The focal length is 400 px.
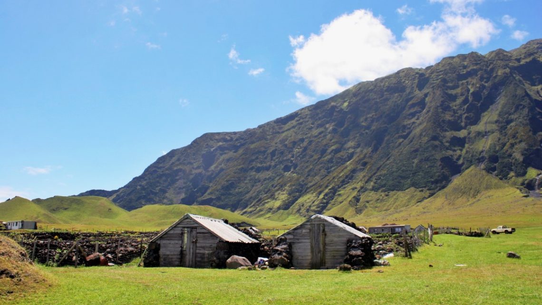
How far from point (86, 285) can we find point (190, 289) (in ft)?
19.2

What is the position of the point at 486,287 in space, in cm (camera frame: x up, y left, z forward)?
(-663, -1061, 1955)

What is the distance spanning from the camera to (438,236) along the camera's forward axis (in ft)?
245

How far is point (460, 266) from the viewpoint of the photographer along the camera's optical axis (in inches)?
1133

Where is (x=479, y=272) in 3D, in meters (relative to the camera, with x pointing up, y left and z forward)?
(-7.53, -13.05, 24.81)

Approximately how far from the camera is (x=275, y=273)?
95.7 feet

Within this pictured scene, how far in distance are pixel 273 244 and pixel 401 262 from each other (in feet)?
38.9

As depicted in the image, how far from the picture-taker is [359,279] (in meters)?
24.5

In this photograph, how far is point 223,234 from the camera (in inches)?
1547

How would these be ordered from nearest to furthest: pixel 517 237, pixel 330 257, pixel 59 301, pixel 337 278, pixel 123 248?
1. pixel 59 301
2. pixel 337 278
3. pixel 330 257
4. pixel 123 248
5. pixel 517 237

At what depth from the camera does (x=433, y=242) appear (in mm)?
57938

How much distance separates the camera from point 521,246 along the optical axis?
41.8 metres

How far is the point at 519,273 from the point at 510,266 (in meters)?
3.63

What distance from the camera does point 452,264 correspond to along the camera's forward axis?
30.4m

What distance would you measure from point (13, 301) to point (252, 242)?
93.7 feet

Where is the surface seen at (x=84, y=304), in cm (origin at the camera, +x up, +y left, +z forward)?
(-660, 810, 1725)

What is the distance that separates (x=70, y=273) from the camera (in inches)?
1051

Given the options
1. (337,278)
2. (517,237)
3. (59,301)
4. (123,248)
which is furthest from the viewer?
(517,237)

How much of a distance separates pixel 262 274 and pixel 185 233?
12803 mm

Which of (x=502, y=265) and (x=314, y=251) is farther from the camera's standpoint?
(x=314, y=251)

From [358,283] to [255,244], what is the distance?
78.4 feet

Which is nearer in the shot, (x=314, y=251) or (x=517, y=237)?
(x=314, y=251)

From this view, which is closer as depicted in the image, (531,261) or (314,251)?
(531,261)
